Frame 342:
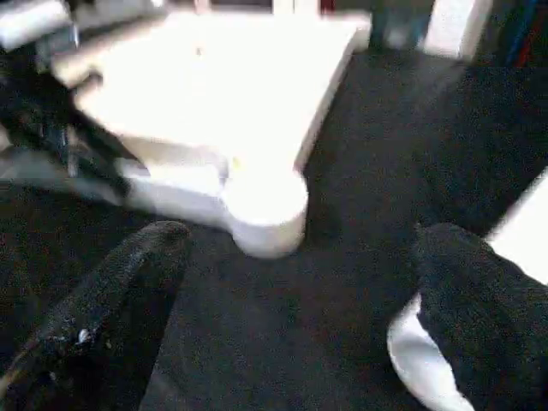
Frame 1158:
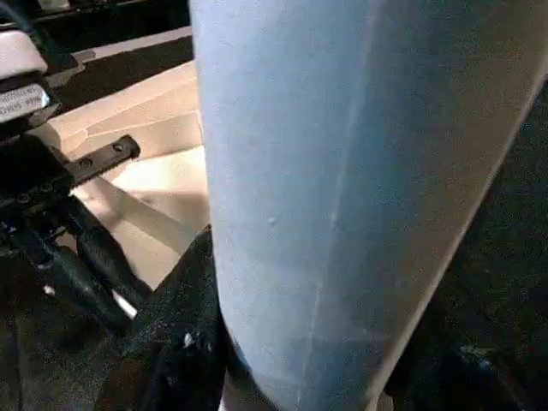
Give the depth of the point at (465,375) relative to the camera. approx. 6.3 centimeters
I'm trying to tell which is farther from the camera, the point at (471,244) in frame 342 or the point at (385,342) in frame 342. the point at (385,342) in frame 342
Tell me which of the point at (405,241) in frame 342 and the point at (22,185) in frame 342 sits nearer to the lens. the point at (405,241) in frame 342
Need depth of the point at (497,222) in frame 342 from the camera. approx. 28.0 centimeters
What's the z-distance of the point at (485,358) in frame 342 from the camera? approx. 7.0 centimeters
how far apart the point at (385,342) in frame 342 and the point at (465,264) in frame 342 approx. 14.8 centimeters
